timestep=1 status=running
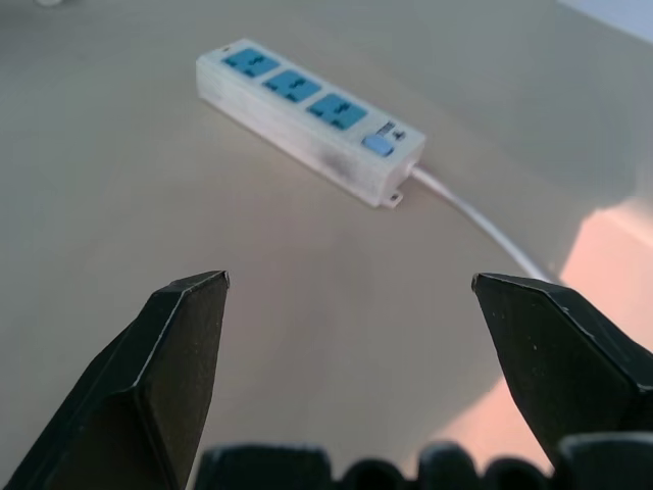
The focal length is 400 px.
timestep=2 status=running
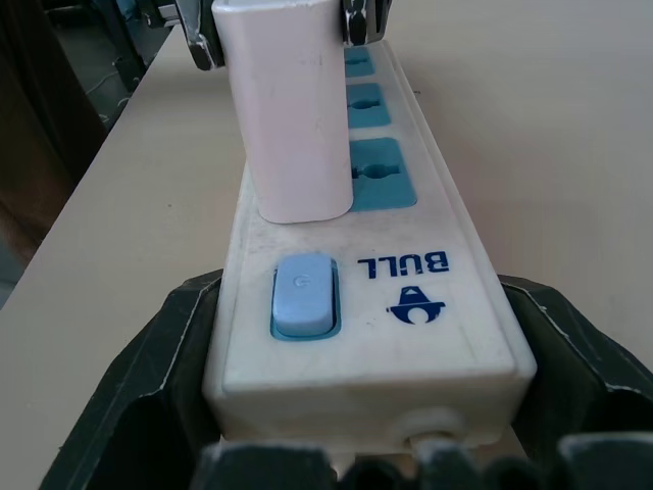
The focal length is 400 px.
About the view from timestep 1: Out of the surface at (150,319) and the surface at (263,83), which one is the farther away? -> the surface at (263,83)
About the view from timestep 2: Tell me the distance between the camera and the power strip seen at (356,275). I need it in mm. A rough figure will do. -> approximately 79 millimeters
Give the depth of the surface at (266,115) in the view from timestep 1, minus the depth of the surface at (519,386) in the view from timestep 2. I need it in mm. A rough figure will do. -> 228 millimeters
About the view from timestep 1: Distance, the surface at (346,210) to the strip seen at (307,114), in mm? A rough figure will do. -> approximately 71 millimeters
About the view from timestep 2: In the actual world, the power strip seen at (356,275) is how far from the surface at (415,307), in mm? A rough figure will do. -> approximately 13 millimeters
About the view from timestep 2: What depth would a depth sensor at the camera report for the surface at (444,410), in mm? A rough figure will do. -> approximately 68 millimeters
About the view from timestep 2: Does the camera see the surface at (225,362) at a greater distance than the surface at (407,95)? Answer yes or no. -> no
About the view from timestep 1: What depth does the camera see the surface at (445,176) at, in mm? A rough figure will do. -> approximately 315 millimeters
